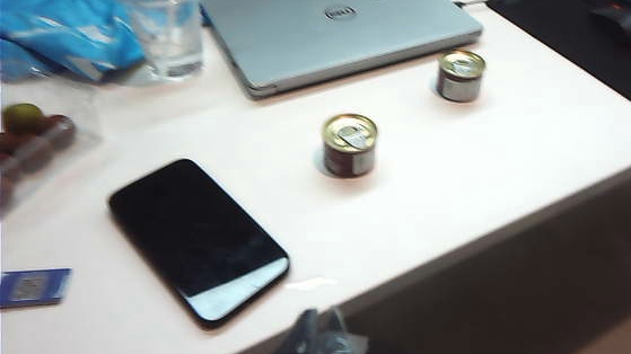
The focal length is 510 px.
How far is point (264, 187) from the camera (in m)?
0.477
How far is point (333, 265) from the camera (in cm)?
41.8
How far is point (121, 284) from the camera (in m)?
0.395
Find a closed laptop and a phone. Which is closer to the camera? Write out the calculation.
Closed laptop: pixel (339, 27), depth: about 66.5 cm
Phone: pixel (198, 238), depth: about 41.9 cm
Compare the depths: 41.9 < 66.5
Closer: phone
